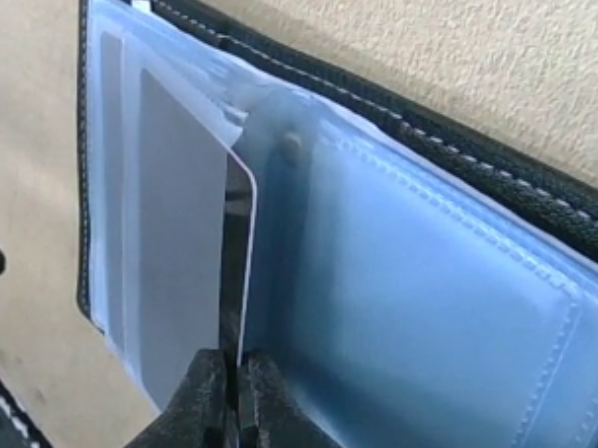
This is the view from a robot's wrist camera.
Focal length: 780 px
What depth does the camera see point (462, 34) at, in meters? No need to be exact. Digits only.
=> 0.12
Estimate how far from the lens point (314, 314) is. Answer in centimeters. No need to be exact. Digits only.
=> 14
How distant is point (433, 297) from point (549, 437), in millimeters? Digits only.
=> 25
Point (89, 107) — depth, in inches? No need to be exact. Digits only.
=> 7
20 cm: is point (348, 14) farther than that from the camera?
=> No
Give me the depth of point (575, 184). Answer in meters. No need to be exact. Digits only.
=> 0.11
